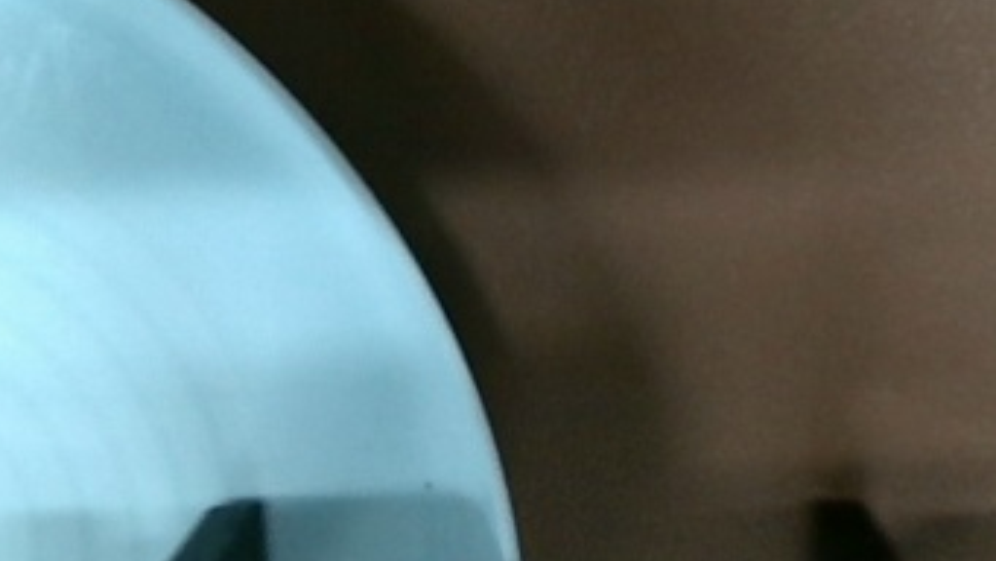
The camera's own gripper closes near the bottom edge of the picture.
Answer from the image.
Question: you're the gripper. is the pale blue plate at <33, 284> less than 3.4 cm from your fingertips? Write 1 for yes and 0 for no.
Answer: 0

